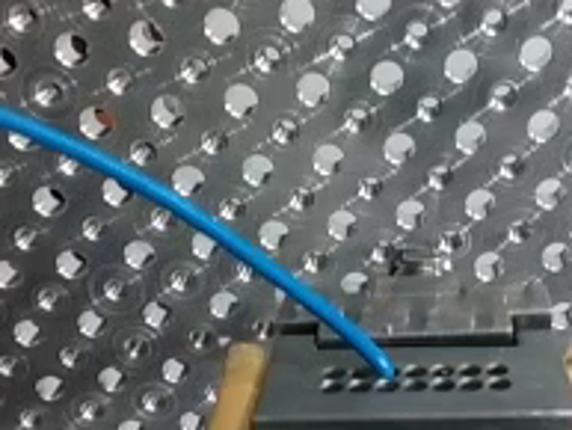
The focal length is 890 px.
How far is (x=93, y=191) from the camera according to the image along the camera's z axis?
0.259m

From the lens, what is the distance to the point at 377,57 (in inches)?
9.22

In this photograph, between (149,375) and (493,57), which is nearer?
(493,57)

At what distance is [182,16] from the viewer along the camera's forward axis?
23.7 cm

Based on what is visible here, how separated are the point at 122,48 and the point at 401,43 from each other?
72 mm

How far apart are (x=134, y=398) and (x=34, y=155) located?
8.1 cm

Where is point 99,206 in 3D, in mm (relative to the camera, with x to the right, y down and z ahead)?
(-52, -2, 261)

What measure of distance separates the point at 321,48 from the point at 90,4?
0.197 ft

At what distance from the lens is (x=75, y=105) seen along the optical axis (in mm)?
249

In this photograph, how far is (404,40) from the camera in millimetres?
231

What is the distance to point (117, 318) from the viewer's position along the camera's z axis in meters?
0.275

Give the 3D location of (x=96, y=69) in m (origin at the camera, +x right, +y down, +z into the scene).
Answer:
(-0.049, -0.038, 0.245)

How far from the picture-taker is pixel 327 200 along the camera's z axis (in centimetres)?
25.1

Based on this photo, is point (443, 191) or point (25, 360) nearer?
point (443, 191)

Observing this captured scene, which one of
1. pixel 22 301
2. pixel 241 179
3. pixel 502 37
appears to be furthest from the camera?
pixel 22 301

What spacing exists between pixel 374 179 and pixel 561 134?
0.053 metres

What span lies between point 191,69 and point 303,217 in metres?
0.050

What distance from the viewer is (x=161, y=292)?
0.882ft

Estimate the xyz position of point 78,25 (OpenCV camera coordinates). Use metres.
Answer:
(-0.052, -0.048, 0.241)

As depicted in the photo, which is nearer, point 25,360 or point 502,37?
point 502,37

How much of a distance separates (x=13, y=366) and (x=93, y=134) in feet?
0.269

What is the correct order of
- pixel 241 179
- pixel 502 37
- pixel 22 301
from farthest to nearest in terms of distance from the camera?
1. pixel 22 301
2. pixel 241 179
3. pixel 502 37

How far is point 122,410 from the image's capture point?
0.287 m
